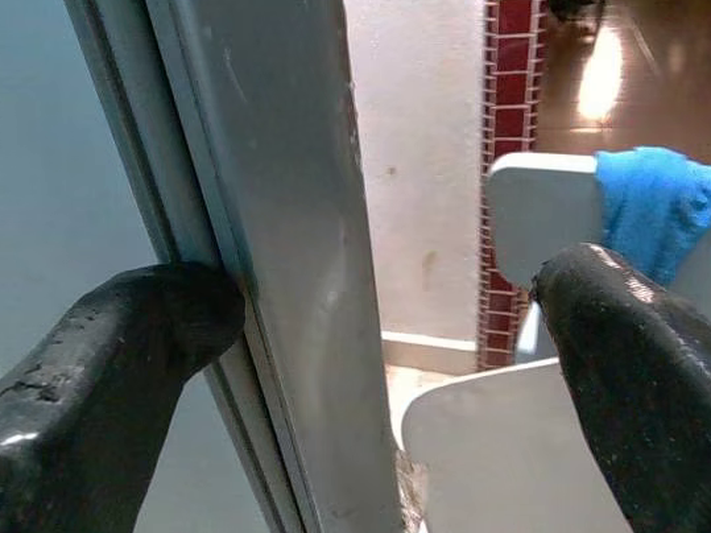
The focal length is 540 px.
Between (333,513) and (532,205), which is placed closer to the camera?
(333,513)

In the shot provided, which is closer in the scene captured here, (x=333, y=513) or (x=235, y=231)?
(x=235, y=231)

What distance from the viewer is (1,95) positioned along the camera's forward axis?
0.08m

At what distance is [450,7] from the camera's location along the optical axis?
72.2 centimetres

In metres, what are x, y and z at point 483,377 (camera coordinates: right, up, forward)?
(0.147, -0.128, 0.621)

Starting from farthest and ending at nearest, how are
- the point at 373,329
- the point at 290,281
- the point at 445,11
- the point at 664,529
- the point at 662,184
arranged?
the point at 445,11
the point at 662,184
the point at 373,329
the point at 290,281
the point at 664,529

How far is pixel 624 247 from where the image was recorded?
0.53m

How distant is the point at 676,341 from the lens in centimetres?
6.7

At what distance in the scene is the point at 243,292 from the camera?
0.309ft

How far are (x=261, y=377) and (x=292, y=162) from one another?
0.04 m

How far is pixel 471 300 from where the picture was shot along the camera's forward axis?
1033 mm

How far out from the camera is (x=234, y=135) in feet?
0.25

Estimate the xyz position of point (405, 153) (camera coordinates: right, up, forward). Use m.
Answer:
(0.084, 0.191, 0.888)

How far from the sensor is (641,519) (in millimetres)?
73

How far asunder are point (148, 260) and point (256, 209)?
24mm

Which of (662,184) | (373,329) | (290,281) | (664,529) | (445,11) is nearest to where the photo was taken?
(664,529)

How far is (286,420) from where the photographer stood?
0.12 meters

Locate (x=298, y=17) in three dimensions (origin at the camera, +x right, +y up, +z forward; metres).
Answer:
(-0.009, 0.039, 0.081)

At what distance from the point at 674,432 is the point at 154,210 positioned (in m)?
0.08

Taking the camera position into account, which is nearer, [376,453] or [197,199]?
[197,199]

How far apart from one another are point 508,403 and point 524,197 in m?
0.23

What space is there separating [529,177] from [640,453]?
0.52 metres
